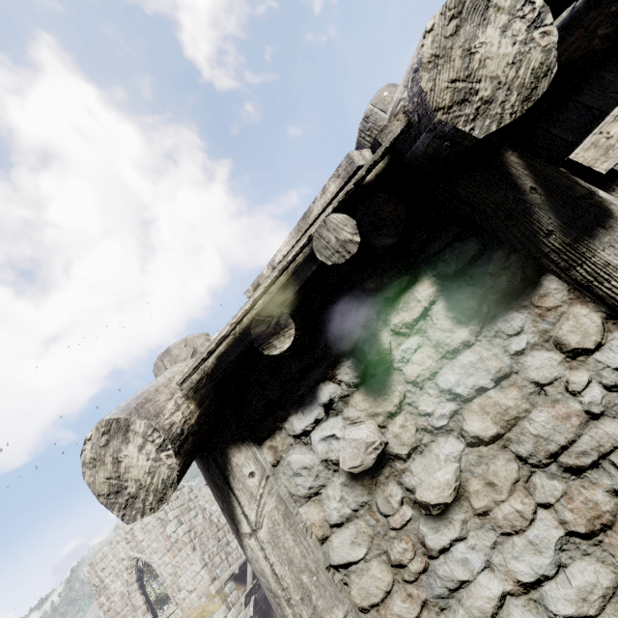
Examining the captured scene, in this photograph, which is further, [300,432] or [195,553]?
[195,553]

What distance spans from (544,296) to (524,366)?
40 cm

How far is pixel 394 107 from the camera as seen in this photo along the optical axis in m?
1.79

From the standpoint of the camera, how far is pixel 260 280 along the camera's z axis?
3529 mm

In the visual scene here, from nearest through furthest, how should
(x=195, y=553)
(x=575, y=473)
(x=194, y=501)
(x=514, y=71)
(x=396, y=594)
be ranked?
(x=514, y=71) → (x=575, y=473) → (x=396, y=594) → (x=195, y=553) → (x=194, y=501)

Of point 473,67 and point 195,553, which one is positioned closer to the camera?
point 473,67

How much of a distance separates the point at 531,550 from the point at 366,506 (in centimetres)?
83

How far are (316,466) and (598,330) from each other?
1.77 metres

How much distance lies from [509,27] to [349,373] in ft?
6.09

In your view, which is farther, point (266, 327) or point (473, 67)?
point (266, 327)

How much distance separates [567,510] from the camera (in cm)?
152

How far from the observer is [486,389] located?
1752 millimetres

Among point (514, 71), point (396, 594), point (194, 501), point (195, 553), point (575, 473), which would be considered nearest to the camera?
point (514, 71)

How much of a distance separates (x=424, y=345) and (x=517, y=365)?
0.49m

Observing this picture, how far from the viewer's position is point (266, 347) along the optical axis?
1.91 m

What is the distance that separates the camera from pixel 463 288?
189 centimetres

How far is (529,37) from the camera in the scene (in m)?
1.26

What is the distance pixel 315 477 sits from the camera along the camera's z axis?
201 cm

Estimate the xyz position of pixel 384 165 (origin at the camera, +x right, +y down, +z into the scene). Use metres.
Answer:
(0.51, -0.97, 2.08)

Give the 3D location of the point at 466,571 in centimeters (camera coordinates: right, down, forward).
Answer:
(82, 137, 161)

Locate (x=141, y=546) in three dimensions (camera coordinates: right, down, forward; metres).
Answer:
(-8.35, 11.82, 15.41)

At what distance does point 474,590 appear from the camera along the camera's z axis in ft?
5.19

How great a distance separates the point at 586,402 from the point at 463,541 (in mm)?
968
